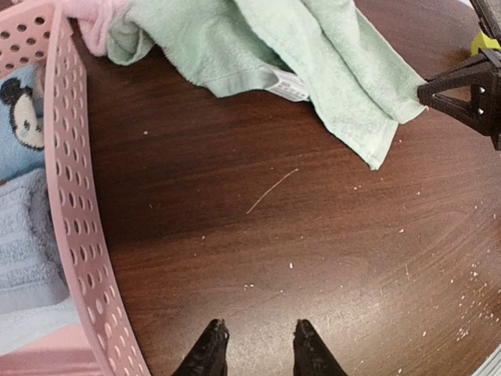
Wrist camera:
Operator: Determine, in the wrist camera frame, whether the TCP must shift up or down to point straight at the white label at pixel (290,88). Return JSON.
Robot: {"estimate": "up"}
Operator: What advance is still needed to bring the fingertips level with the white label at pixel (290,88) in mm? Return JSON.
Robot: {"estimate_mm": 119}
Operator: Should the end effector go left or right so it's aligned with the white label at pixel (290,88)? Return JSON.
Robot: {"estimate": "right"}
